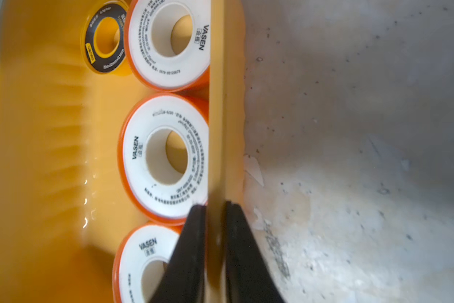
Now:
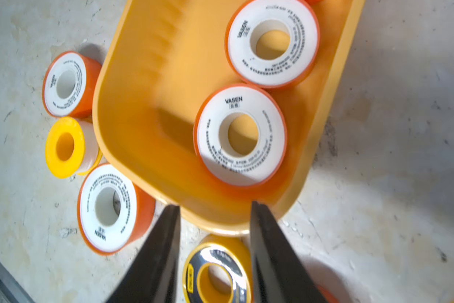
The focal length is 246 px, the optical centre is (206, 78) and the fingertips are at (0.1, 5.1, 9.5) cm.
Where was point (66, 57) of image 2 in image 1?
out of view
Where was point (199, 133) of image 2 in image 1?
[122, 294]
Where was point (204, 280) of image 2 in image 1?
out of view
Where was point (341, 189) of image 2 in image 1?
out of view
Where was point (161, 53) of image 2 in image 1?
[68, 185]
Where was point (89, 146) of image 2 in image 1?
out of view
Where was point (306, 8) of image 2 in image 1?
[193, 107]
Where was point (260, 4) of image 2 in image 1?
[145, 111]
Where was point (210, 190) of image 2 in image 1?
out of view
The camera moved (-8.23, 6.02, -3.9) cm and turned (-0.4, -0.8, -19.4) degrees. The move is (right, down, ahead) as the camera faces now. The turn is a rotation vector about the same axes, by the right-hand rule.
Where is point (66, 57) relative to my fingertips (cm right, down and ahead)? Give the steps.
In image 1: out of view, so can't triangulate
Depth by eye ≈ 28.2 cm
Right of the camera = (x - centre x) * depth / focal length = (66 - 206) * 28.2 / 246 = -16.0 cm
Down from the camera = (y - centre y) * depth / focal length = (57 - 78) * 28.2 / 246 = -2.4 cm
From the fingertips = (right, down, depth) - fingertips = (-16.0, -2.4, 28.2) - (0.1, 5.1, 9.5) = (-16.1, -7.5, 18.7) cm
Is that point where the fingertips would close? no
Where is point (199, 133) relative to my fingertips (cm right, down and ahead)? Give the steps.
In image 1: (122, 294)
Lens distortion: small
Corrected for the turn = (122, 294) rotated by (0.4, 0.8, 19.4) degrees = (60, 251)
Parallax in x = 60 - 199 = -139 px
Pixels from centre = 60 - 206 = -146 px
Depth = (focal length * move right - pixels from centre * move ahead) / parallax = (246 * (-8.23) - (-146) * (-3.9)) / (-139) = (-2024.58 - 569.4) / (-139) = -2593.98 / (-139) = 18.7 cm
Right of the camera ≈ -0.5 cm
Down from the camera ≈ 3.9 cm
From the fingertips = (right, down, depth) - fingertips = (-0.5, 3.9, 18.7) - (0.1, 5.1, 9.5) = (-0.6, -1.2, 9.2) cm
Is that point where the fingertips would close? no
